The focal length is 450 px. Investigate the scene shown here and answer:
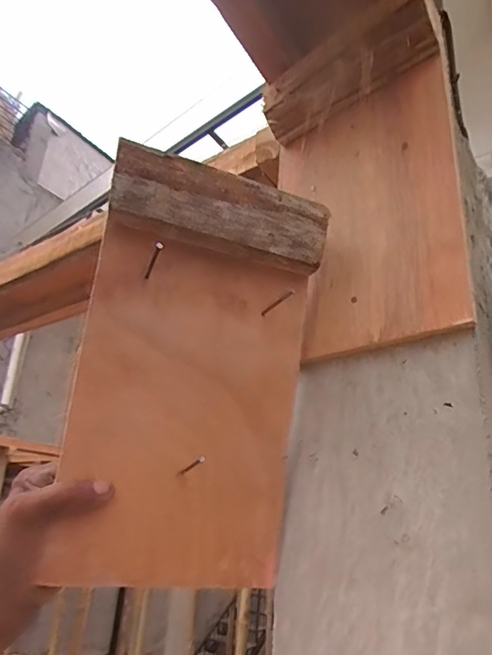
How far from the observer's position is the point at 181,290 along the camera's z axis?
0.382 metres

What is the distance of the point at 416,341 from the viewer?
34.5cm

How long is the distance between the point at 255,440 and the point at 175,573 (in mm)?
119

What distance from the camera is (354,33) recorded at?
0.468m

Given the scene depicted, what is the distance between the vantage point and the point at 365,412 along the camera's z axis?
0.355 meters

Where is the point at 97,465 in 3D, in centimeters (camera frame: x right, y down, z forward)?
(-11.4, 10.7, 34.1)

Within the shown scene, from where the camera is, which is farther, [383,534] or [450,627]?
[383,534]

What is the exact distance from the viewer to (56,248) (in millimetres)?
954

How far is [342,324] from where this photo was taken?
0.390 meters

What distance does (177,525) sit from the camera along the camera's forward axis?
341mm

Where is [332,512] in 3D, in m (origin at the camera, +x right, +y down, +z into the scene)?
(0.069, 0.148, 0.342)

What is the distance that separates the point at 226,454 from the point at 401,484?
0.138 meters

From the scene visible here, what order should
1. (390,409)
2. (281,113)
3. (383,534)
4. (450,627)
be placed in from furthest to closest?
(281,113), (390,409), (383,534), (450,627)

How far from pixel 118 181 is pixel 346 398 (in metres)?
0.248

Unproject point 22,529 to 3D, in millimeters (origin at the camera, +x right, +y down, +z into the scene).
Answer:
(-150, 137, 298)

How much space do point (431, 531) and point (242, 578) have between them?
6.12 inches

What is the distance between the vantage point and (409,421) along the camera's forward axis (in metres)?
0.329

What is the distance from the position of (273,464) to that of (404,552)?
120 mm

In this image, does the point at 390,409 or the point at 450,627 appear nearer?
the point at 450,627

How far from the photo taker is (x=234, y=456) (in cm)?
36.3

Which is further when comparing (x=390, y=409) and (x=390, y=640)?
(x=390, y=409)

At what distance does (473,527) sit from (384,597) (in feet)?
0.266

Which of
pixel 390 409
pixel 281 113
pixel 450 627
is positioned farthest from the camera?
pixel 281 113
